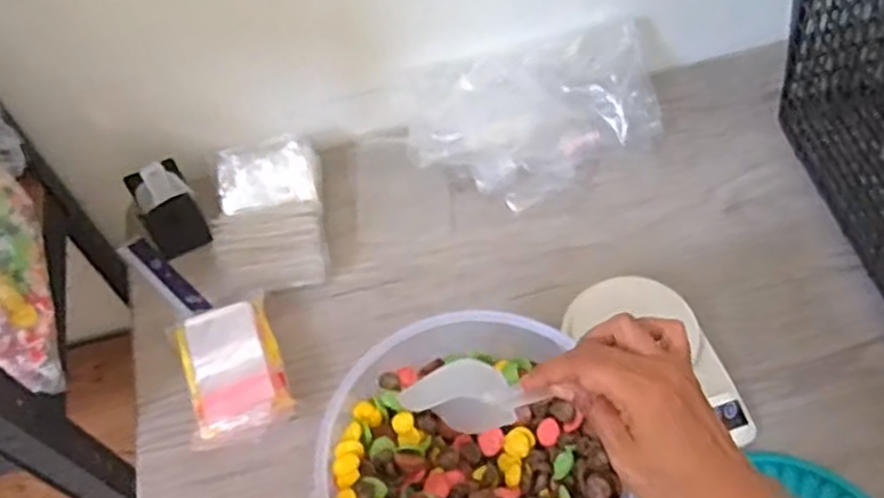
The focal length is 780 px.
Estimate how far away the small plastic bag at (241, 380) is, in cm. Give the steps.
Opposite edges: (209, 309), (246, 439)
Physical span ≈ 12.5 cm
Span in pixels = √((246 - 209)² + (439 - 309)²) = 135 px
Distance = focal length × physical span / span in pixels = 780 × 12.5 / 135 = 72.2 cm
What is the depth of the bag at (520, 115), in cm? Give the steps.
Opposite edges: (409, 150), (654, 89)
Physical span ≈ 27.1 cm
Span in pixels = √((654 - 409)² + (150 - 89)²) = 252 px
Distance = focal length × physical span / span in pixels = 780 × 27.1 / 252 = 83.9 cm
